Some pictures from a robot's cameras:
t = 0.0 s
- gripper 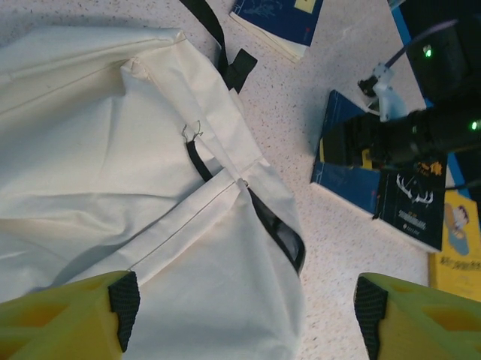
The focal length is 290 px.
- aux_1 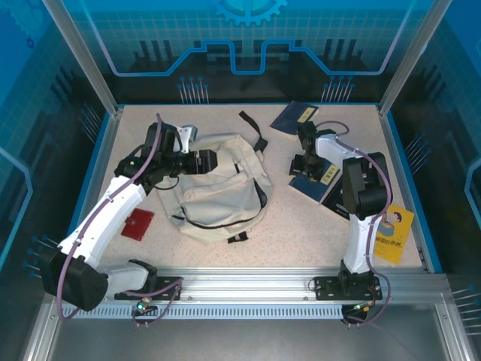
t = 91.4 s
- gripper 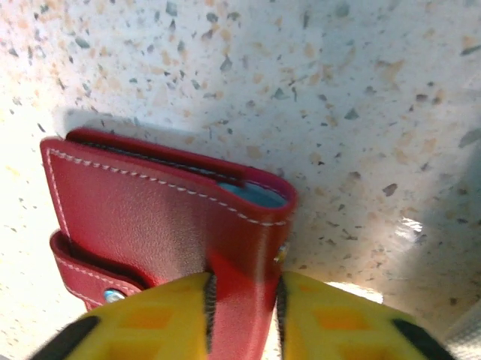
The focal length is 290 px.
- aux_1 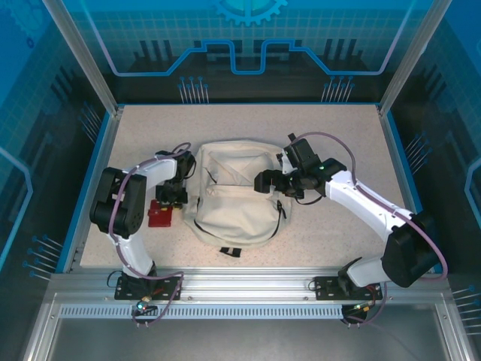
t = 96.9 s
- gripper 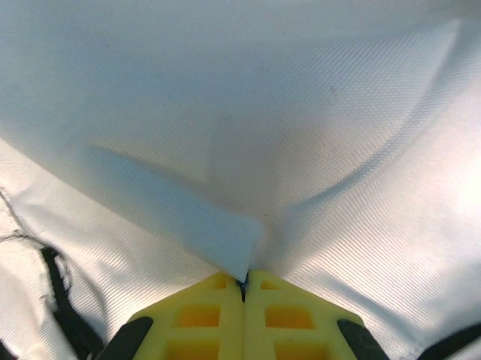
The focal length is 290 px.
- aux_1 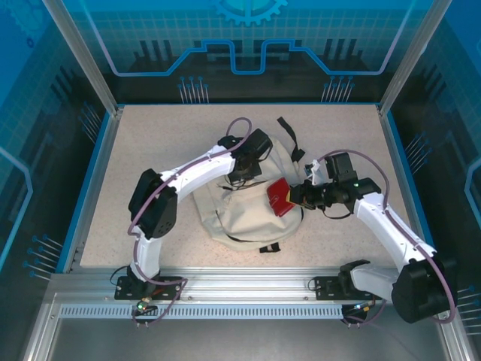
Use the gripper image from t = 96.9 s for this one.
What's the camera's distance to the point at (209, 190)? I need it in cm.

10.0 cm

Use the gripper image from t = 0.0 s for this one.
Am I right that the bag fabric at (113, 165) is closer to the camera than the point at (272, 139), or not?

yes

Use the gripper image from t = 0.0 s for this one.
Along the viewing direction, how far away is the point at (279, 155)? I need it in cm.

41.9 cm

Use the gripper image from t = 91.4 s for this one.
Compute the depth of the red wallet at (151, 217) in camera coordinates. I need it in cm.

8.3 cm

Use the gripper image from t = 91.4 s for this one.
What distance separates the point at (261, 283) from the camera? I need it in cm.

8.0 cm

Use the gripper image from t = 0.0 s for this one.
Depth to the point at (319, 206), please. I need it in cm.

43.0 cm

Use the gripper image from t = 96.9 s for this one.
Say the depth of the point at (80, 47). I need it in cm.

8.9 cm

